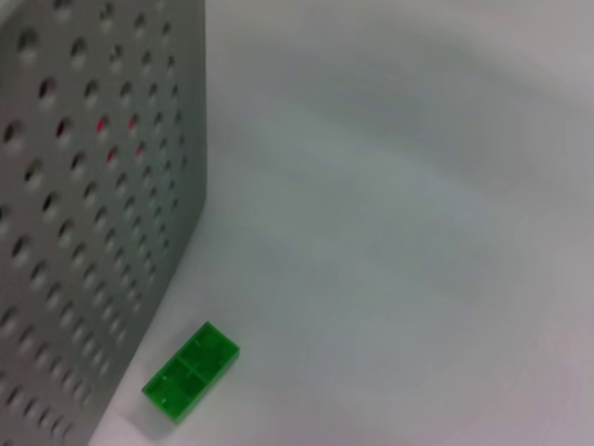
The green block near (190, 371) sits 8 in from the camera.
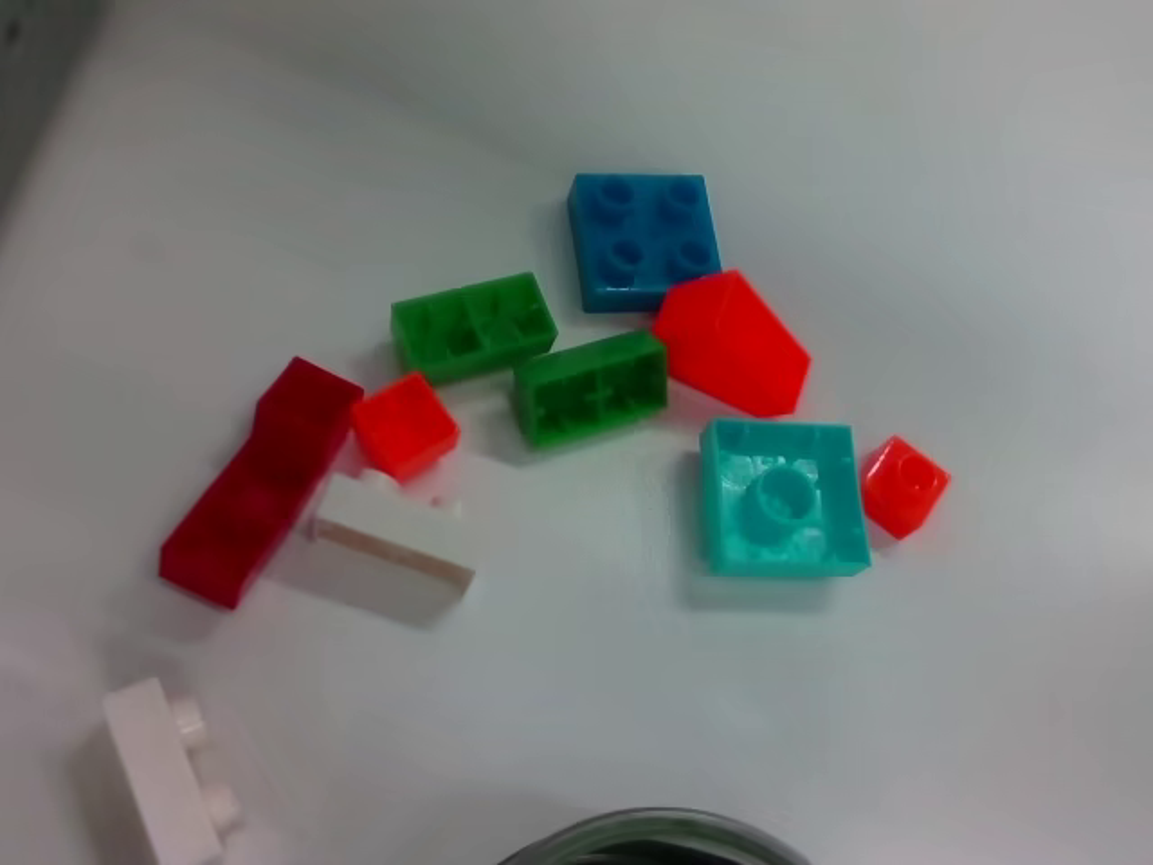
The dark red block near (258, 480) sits 8 in from the camera.
